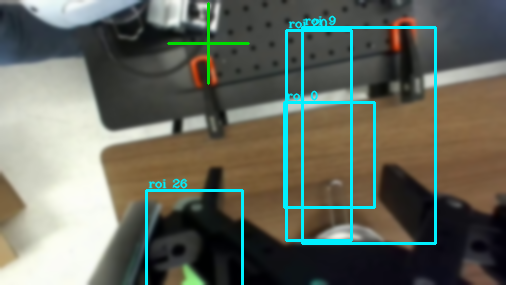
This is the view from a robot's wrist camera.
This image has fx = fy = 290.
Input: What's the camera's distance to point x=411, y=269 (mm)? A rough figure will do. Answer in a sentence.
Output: It's about 73 millimetres away.
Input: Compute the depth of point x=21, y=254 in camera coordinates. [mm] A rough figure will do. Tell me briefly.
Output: Close to 1239 millimetres.
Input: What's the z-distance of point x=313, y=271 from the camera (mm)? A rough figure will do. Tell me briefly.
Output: Depth: 72 millimetres.
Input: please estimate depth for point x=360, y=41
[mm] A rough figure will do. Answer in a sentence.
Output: Its depth is about 376 millimetres.
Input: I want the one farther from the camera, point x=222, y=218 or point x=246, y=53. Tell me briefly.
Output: Looks like point x=246, y=53.
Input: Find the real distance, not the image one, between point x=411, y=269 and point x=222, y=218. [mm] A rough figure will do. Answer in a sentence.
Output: My estimate is 60 millimetres.
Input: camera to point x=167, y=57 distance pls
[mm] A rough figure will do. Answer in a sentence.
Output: It's about 388 millimetres away.
